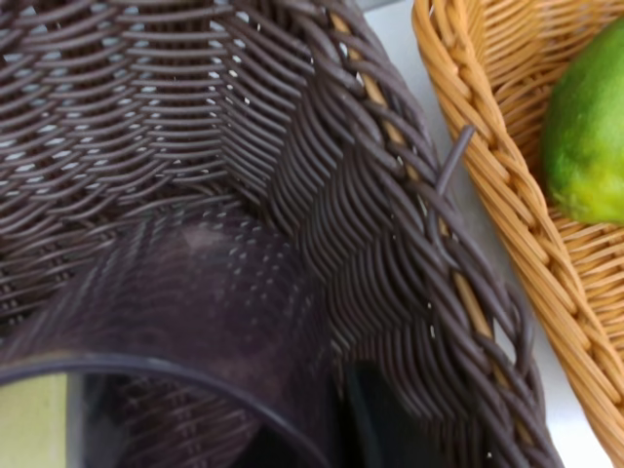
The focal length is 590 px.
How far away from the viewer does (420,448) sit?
0.285 ft

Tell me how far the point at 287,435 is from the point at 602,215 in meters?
0.15

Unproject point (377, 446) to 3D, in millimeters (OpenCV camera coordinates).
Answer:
(9, 30, 87)

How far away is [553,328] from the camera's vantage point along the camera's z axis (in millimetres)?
173

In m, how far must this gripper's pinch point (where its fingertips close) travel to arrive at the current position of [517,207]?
0.09

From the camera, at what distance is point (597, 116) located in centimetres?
18.6

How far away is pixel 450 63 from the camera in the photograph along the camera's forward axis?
183 millimetres

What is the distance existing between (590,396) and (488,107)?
0.09 meters

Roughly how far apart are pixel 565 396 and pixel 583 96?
114 millimetres

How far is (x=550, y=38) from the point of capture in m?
0.26

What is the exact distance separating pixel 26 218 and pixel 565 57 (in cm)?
23.0

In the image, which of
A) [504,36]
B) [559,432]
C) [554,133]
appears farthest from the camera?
[504,36]

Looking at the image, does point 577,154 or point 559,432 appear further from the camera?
point 559,432

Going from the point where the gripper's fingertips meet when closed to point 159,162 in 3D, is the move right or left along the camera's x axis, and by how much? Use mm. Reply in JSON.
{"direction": "left", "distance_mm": 64}

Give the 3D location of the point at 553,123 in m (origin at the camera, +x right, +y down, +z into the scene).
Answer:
(0.081, -0.039, 0.204)

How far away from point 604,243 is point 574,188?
0.202 ft

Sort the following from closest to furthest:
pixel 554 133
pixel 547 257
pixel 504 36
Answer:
pixel 547 257 < pixel 554 133 < pixel 504 36

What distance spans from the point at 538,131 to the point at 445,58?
85 mm

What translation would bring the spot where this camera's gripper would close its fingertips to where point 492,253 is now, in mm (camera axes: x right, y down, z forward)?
(67, -24, 114)

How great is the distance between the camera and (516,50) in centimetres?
25.5

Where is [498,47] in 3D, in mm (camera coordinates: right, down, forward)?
(77, -81, 252)

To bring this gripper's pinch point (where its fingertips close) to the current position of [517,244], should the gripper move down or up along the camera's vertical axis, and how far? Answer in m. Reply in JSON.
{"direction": "up", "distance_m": 0.028}

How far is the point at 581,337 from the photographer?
0.562 ft

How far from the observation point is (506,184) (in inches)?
6.93

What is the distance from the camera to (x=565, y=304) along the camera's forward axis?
17.3cm

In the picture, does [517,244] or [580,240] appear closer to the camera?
[517,244]
